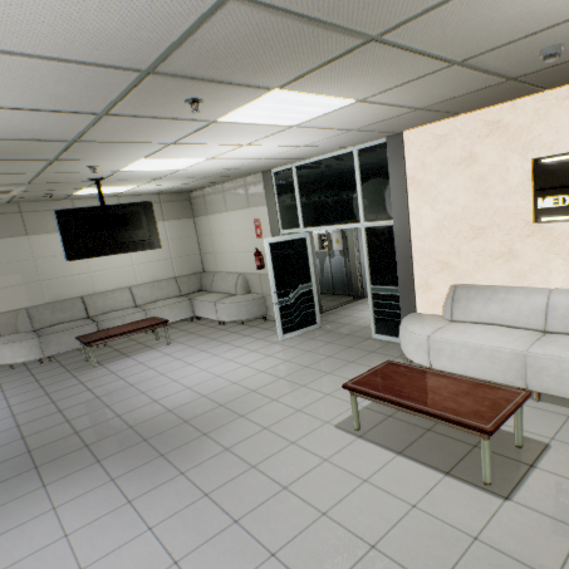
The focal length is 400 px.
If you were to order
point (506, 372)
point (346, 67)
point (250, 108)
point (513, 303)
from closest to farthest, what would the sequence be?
point (346, 67) < point (250, 108) < point (506, 372) < point (513, 303)

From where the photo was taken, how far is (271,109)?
3.84m

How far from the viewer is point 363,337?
23.7 feet

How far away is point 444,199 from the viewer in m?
5.44

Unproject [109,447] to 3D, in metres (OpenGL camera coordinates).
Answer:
(-1.97, -1.88, -4.73)

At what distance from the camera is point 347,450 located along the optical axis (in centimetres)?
386

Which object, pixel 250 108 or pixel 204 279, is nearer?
pixel 250 108

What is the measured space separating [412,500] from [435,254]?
364 centimetres

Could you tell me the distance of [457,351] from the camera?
4.71m

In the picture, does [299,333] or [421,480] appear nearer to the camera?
[421,480]

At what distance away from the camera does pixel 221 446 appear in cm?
434

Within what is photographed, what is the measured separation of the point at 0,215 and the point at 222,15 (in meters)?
8.84

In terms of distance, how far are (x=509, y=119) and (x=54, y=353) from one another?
30.1 ft

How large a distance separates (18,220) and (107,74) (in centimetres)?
789

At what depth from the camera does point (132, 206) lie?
24.2ft

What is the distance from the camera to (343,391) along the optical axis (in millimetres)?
5171

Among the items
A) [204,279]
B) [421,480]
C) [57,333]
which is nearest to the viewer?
[421,480]

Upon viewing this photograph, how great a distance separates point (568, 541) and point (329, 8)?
3501mm

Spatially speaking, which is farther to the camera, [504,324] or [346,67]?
[504,324]

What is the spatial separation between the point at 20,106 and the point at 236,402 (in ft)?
12.6

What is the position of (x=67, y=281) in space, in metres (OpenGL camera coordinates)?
(-4.89, 0.03, -9.72)

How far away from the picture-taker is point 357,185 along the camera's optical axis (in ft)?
21.9

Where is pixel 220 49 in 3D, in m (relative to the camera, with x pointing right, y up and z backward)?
(-0.35, 1.35, -2.43)
